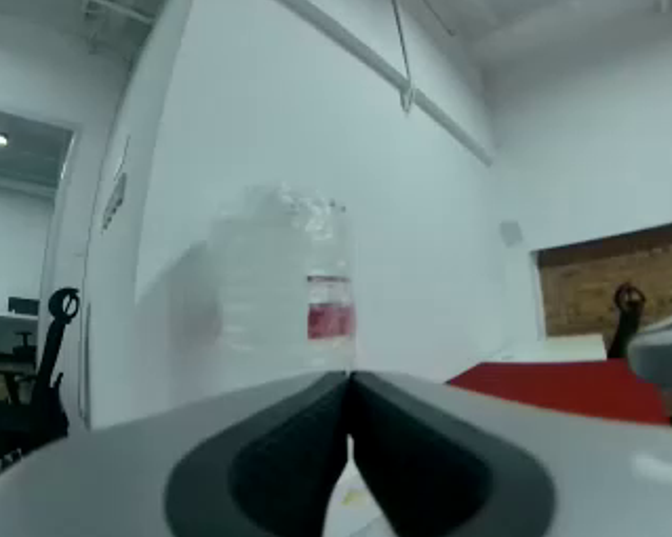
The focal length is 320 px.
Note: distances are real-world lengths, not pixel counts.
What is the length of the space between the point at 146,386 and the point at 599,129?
2888 mm

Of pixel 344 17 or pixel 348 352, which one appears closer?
pixel 348 352

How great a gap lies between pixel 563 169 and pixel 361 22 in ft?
6.137

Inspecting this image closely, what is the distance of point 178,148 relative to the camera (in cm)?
61.2

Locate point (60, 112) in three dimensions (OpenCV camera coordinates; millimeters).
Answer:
(-1958, -1014, 1642)

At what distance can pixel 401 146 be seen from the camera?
128.8 centimetres

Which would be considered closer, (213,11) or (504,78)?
(213,11)

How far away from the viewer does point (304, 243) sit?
497 mm

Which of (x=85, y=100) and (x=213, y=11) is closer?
(x=213, y=11)

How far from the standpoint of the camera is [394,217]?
3.904ft

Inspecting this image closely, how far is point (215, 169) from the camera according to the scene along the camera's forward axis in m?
0.678

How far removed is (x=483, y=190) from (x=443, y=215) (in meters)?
0.779

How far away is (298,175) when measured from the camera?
854 mm

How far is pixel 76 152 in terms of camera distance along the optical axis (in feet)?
5.802

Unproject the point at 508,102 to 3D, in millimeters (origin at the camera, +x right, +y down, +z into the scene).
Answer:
(1462, -1355, 2223)

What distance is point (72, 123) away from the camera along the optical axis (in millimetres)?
1718

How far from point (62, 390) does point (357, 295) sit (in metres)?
2.096

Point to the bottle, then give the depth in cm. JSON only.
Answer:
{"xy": [285, 274], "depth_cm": 48.7}
